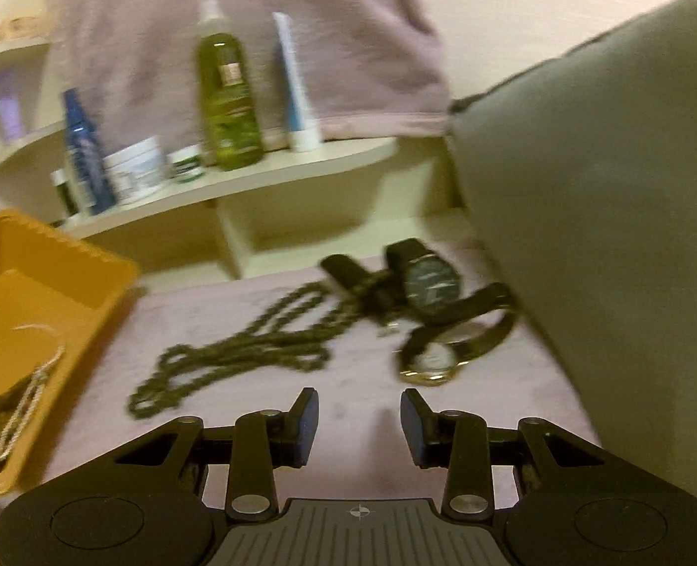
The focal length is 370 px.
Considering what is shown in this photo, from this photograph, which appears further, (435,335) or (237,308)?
(237,308)

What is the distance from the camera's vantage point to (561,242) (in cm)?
18.2

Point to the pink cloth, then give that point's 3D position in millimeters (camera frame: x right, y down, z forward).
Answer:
(360,362), at (7, 49, 227)

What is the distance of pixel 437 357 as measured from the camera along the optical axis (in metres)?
0.21

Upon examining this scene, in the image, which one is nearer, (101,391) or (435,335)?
(435,335)

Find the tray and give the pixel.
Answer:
[17,283]

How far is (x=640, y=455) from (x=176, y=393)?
279 mm

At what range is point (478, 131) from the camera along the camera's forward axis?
0.27 m

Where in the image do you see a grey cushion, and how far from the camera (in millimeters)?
(623,223), 139 millimeters

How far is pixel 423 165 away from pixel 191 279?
278 mm

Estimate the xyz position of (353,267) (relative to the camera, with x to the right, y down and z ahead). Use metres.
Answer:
(0.003, -0.011, 0.268)

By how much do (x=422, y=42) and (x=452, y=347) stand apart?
0.28 meters

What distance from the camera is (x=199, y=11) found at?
274 mm

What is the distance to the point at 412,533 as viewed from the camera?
47 millimetres

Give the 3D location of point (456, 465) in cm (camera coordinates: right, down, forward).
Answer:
(2.1, 3.6, 6.5)

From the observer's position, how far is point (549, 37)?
312 millimetres

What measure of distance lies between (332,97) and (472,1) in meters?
0.20

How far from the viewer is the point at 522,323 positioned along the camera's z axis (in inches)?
8.85

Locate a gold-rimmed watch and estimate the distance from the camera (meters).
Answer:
(435, 362), 0.207 meters

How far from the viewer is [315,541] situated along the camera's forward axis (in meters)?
0.04

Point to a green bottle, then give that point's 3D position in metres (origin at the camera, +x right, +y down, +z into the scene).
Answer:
[228,99], at (-0.108, -0.166, 0.292)

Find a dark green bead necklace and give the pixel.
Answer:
[246,347]

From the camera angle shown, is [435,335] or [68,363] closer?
[435,335]
